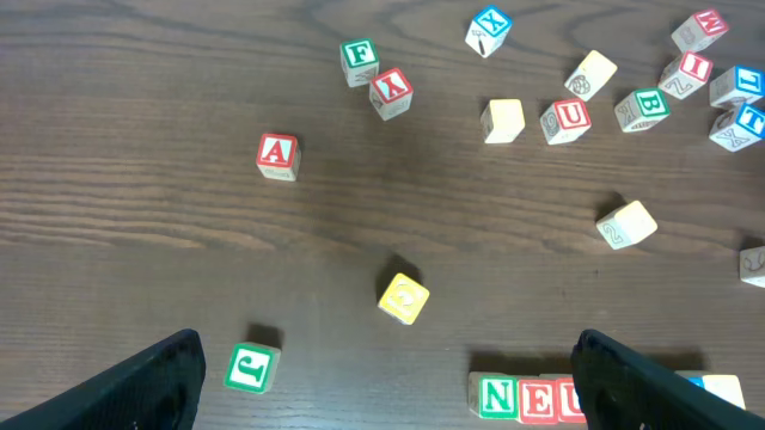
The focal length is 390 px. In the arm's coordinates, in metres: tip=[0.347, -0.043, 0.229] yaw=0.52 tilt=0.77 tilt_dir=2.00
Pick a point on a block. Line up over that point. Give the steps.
Block: pixel (628, 226)
Spot straight below the gripper: (357, 343)
Error right in the image ≈ 0.230 m
Error up in the image ≈ 0.099 m
Image right, in the arm's axes = (cos(yaw), sin(yaw)) = (cos(0.52), sin(0.52)) = (0.868, 0.497)
Image up, in the arm's axes = (-sin(yaw), cos(yaw)) = (-0.497, 0.868)
Move = error right * image right + error up * image up = 0.230 * (0.868, 0.497) + 0.099 * (-0.497, 0.868) = (0.150, 0.200) m
Goal = tip + move = (0.347, -0.043) + (0.150, 0.200) = (0.497, 0.157) m
Length of the move = sqrt(0.150^2 + 0.200^2) = 0.250 m
Already lined up (within 0.02 m)? 0.250 >= 0.02, so no
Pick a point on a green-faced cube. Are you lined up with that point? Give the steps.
Green-faced cube: pixel (251, 374)
Spot straight below the gripper: (357, 343)
Error right in the image ≈ -0.077 m
Error up in the image ≈ -0.023 m
Image right, in the arm's axes = (cos(yaw), sin(yaw)) = (cos(0.52), sin(0.52)) = (0.868, 0.497)
Image up, in the arm's axes = (-sin(yaw), cos(yaw)) = (-0.497, 0.868)
Move = error right * image right + error up * image up = -0.077 * (0.868, 0.497) + (-0.023) * (-0.497, 0.868) = (-0.055, -0.058) m
Goal = tip + move = (0.347, -0.043) + (-0.055, -0.058) = (0.292, -0.101) m
Length of the move = sqrt((-0.055)^2 + (-0.058)^2) = 0.080 m
Lined up (within 0.02 m)? 0.080 >= 0.02, so no
